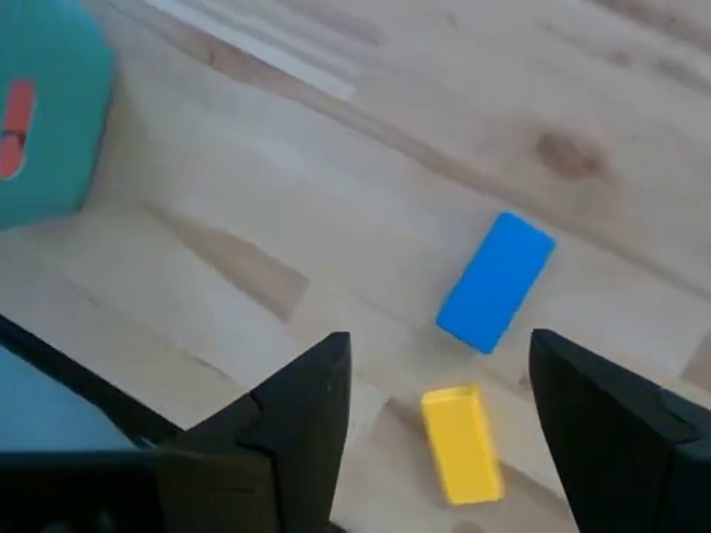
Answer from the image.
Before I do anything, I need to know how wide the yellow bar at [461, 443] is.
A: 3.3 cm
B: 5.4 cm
A
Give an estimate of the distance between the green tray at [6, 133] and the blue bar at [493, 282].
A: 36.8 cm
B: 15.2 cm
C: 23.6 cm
C
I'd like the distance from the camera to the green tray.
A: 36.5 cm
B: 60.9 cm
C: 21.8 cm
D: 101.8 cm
C
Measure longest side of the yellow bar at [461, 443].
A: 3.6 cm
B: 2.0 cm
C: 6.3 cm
C
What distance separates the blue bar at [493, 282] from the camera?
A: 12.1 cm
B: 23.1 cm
B
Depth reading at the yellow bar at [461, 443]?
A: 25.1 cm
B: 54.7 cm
A
